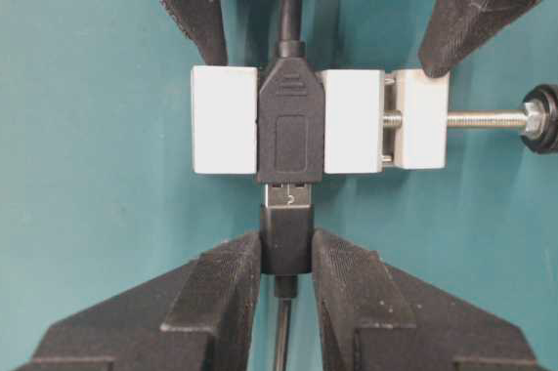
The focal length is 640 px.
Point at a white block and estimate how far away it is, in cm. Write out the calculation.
Pixel: (223, 90)
Opposite edges: (224, 66), (224, 173)
Span in the image = 173 - 66 = 107 px
Actual span ~ 2.6 cm
Depth = focal length * actual span / span in the image = 640 * 2.6 / 107 = 15.6 cm
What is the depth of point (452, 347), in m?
0.084
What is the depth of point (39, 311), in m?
0.165
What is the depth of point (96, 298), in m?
0.167
